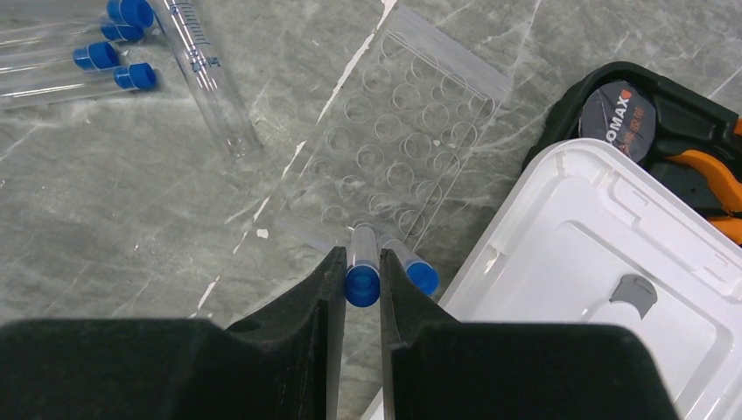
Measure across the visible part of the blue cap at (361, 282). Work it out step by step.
Physical size ≈ 1.4 cm
Opposite edges: (361, 265), (361, 306)
Apparent size = 306 - 265 = 41 px
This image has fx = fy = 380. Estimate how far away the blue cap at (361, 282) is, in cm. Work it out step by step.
Distance = focal length · physical size / apparent size = 380 · 1.4 / 41 = 13.0 cm
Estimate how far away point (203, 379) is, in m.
0.035
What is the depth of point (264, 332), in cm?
6.8
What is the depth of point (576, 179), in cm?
20.9
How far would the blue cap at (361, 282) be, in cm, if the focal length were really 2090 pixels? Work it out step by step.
Distance = focal length · physical size / apparent size = 2090 · 1.4 / 41 = 71.4 cm
